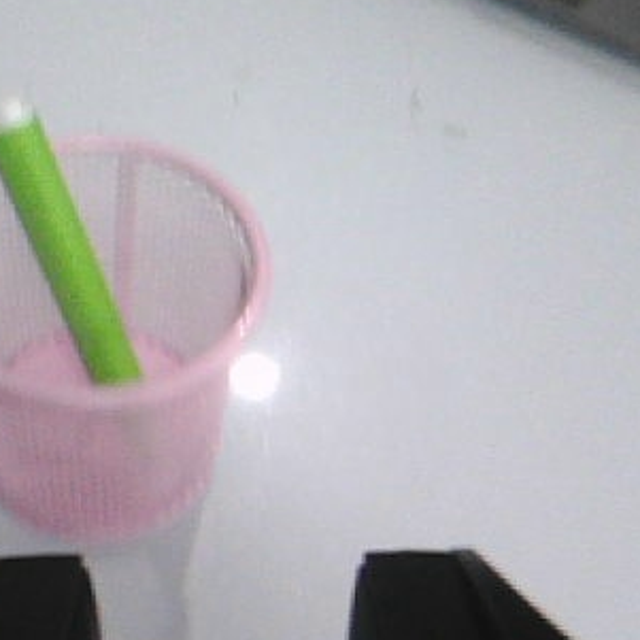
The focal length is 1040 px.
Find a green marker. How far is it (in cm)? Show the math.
Location: (20, 149)
Edges: (36, 253), (86, 231)
Apparent span = sqrt((86 - 36)^2 + (253 - 231)^2) = 55 px
Physical span: about 1.5 cm
Distance from the camera = focal length * physical span / apparent span = 1040 * 1.5 / 55 = 28.4 cm
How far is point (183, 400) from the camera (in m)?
0.255
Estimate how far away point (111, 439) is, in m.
0.261
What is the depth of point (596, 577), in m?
0.332
